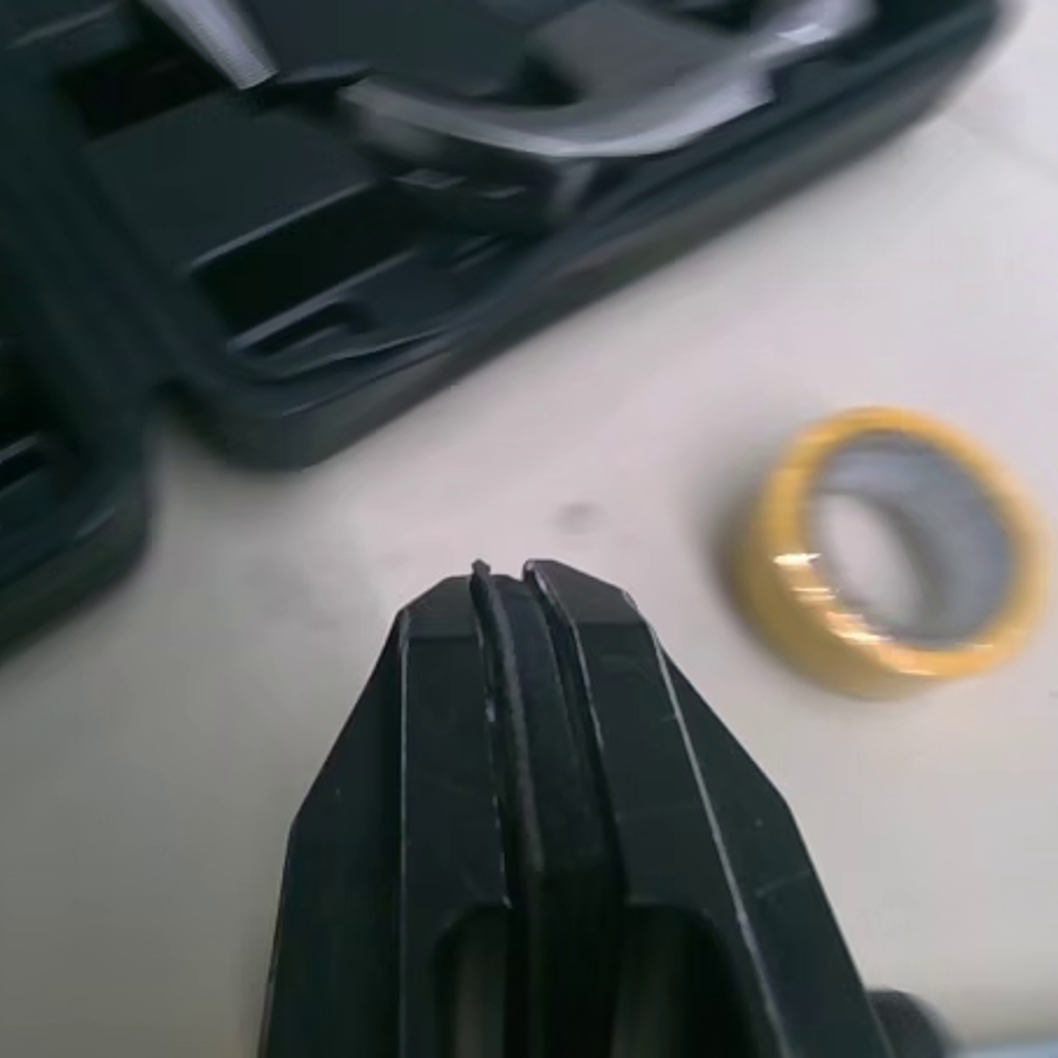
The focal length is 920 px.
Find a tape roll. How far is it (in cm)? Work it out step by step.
Pixel: (951, 503)
Edges: (760, 493), (1032, 628)
Span in pixels = sqrt((1032 - 760)**2 + (628 - 493)**2) = 304 px
Real span ~ 4.4 cm
Distance from the camera = focal length * real span / span in pixels = 920 * 4.4 / 304 = 13.3 cm
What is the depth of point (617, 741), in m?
0.064
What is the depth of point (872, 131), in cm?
17.4
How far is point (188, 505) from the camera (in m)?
0.131
